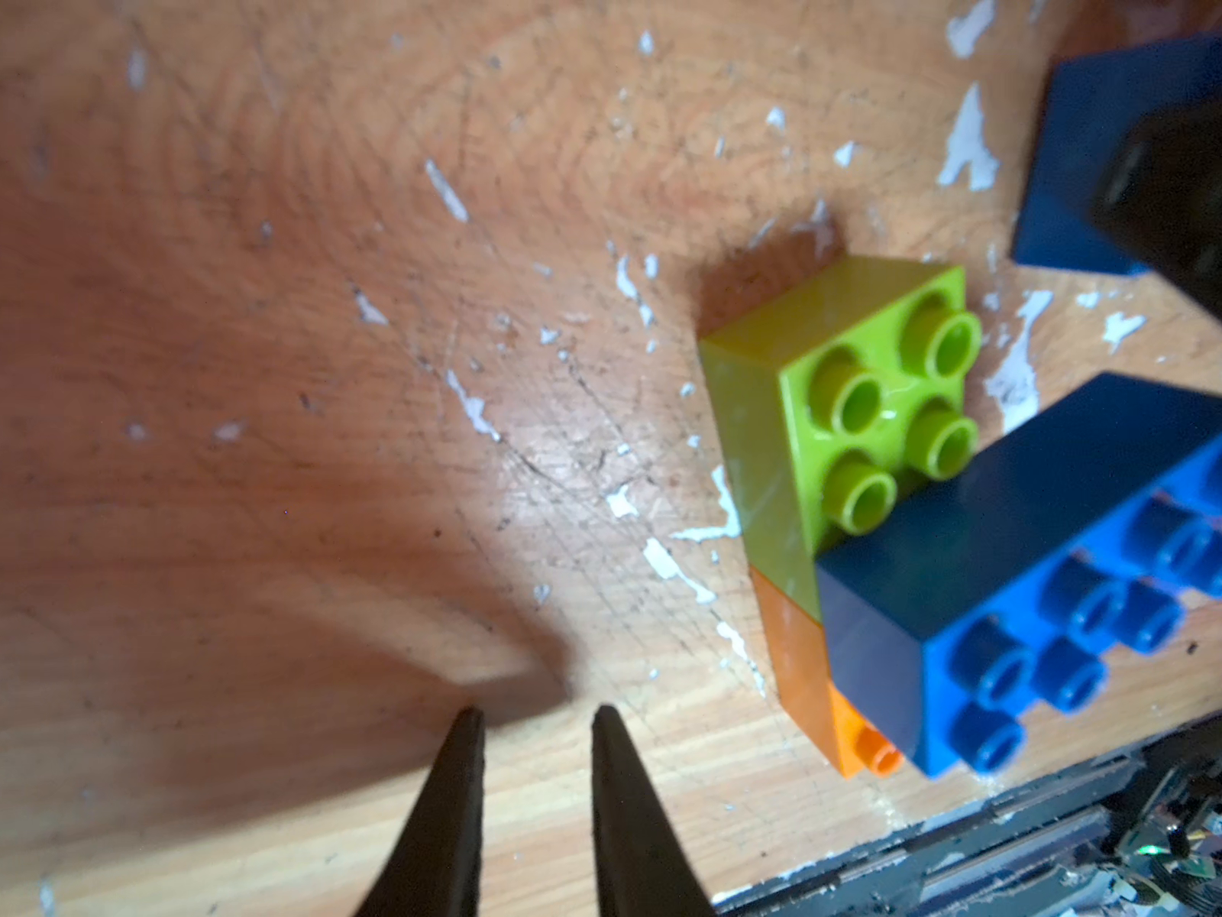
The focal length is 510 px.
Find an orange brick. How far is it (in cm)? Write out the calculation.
Pixel: (857, 750)
Opposite edges: (754, 590), (866, 768)
Apparent size = √((866 - 754)² + (768 - 590)²) = 210 px
True size ≈ 4.3 cm
Distance = focal length · true size / apparent size = 510 · 4.3 / 210 = 10.4 cm
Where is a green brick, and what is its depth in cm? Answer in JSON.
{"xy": [836, 374], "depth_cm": 7.1}
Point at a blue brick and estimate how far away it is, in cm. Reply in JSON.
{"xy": [1035, 562], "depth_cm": 7.2}
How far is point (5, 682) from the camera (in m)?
0.068
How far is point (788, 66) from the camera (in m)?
0.074
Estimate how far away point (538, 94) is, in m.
0.065
